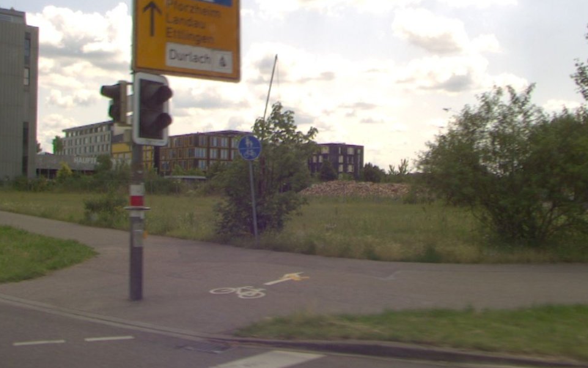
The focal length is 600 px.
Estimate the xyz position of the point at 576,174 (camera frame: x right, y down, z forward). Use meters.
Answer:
(6.20, -0.20, 13.36)

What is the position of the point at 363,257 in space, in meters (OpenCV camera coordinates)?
(1.51, 1.54, 13.19)

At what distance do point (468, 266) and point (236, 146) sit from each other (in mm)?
7388

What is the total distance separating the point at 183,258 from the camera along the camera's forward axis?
12.8 meters

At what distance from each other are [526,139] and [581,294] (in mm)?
5470

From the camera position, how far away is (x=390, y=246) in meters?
13.3

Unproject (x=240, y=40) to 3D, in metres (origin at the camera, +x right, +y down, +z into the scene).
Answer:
(-0.84, -2.15, 9.34)

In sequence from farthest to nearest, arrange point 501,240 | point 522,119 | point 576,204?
point 522,119 → point 501,240 → point 576,204

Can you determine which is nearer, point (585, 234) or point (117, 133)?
point (117, 133)

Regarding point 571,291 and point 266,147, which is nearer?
point 571,291

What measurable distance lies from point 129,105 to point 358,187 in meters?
62.9

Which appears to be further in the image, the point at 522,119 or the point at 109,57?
the point at 522,119

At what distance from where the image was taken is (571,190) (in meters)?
14.8

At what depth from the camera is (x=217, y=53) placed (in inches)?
359

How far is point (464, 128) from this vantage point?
47.4 ft

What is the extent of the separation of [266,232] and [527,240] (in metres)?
7.10

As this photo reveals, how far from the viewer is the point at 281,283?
10.1 metres

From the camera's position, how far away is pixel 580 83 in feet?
48.9

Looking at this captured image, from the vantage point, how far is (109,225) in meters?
21.3

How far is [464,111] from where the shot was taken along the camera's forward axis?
14084mm

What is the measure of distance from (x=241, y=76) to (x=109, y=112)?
6.90 feet

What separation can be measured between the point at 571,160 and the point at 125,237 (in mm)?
11940

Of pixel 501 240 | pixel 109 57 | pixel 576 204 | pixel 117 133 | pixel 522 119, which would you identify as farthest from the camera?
pixel 522 119
